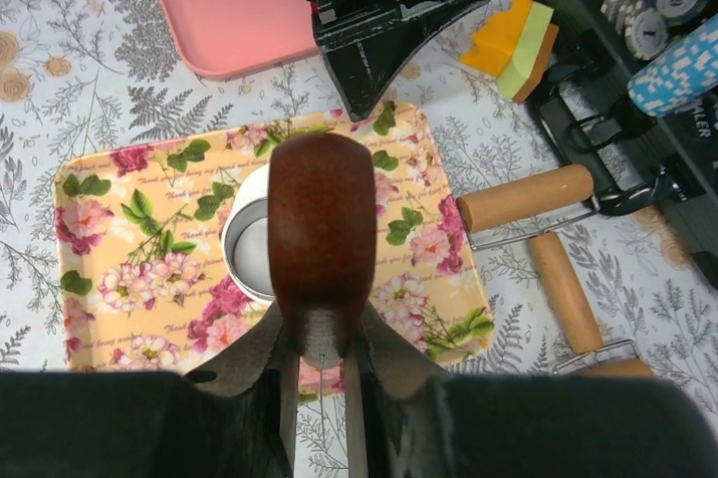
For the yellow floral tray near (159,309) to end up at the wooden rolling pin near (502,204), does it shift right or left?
right
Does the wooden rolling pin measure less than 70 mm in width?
Yes.
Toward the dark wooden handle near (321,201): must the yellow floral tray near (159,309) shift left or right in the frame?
right
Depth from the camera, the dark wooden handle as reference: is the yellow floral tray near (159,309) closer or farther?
farther
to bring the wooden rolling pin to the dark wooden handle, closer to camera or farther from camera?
closer
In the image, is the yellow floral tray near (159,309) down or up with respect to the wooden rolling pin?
down
